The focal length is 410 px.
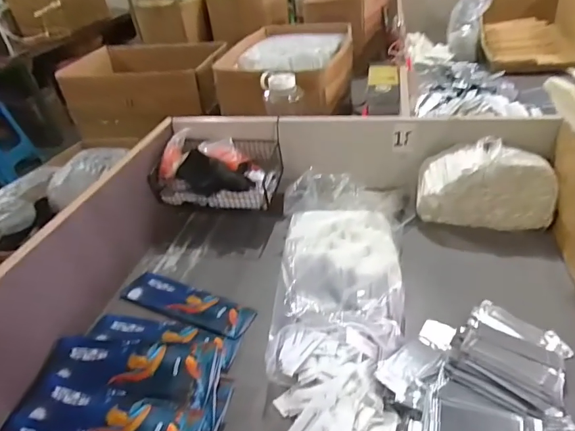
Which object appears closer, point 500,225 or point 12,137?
point 500,225

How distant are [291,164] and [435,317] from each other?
0.473m

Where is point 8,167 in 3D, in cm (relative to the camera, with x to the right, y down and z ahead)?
(-164.9, -28.1, 247.6)

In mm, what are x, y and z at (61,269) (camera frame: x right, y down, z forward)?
(-400, 95, 738)

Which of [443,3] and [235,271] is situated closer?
[235,271]

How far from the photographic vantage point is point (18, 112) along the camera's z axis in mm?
2406

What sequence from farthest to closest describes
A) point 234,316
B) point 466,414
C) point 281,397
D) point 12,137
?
point 12,137 → point 234,316 → point 281,397 → point 466,414

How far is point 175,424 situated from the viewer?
55.8 centimetres

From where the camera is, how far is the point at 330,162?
0.941m

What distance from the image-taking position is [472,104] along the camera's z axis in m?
1.218

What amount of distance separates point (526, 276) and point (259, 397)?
0.523 m

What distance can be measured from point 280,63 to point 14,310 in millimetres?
968

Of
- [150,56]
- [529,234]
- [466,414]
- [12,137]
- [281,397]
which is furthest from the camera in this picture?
[12,137]

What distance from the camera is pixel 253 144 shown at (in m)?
0.951

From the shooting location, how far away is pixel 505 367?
545 mm

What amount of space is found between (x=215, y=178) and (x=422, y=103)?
794 millimetres

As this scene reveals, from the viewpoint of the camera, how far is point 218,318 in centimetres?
72.5

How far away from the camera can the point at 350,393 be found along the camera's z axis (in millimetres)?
536

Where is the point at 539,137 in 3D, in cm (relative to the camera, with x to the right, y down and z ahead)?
(51.0, -15.8, 79.8)

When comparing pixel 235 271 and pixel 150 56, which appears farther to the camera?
pixel 150 56

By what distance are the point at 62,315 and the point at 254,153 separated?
511 millimetres

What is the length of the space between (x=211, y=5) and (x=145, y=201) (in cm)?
126.4

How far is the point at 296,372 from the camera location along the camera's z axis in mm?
606
